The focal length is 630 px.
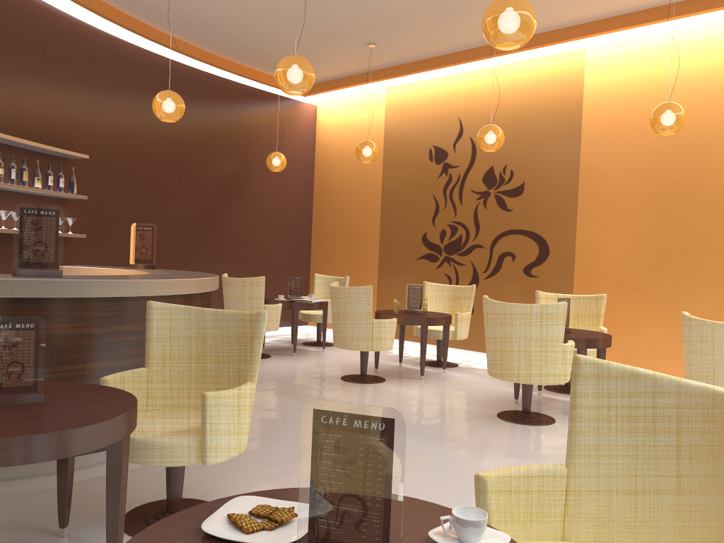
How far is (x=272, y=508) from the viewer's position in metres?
1.45

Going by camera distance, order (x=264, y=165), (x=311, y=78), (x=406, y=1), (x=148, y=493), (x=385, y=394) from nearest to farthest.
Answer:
(x=148, y=493)
(x=311, y=78)
(x=385, y=394)
(x=406, y=1)
(x=264, y=165)

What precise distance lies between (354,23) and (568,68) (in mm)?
2626

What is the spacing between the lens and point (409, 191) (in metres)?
9.17

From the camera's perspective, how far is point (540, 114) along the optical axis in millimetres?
7786

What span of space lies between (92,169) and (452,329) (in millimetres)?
4650

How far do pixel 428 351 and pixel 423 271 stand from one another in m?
1.15

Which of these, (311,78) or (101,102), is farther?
(101,102)

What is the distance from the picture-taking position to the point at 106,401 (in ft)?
8.15

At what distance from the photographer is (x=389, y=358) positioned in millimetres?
8142

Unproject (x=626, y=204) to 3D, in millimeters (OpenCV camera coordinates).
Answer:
(2982, -753, 7062)

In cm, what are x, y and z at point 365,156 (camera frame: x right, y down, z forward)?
(4, -144, 787)

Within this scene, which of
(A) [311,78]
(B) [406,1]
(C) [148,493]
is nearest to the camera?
(C) [148,493]

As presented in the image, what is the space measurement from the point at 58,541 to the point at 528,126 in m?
6.89

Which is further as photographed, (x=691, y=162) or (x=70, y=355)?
(x=691, y=162)

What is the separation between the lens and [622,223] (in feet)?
23.3

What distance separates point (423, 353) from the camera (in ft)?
22.2

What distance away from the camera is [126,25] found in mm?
7300

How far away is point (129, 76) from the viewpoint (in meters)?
7.71

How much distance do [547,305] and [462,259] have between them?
3.71 meters

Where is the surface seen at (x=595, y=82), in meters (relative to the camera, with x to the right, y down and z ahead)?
(2.73, -2.21, 7.33)

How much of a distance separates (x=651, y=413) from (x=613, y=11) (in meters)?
6.01
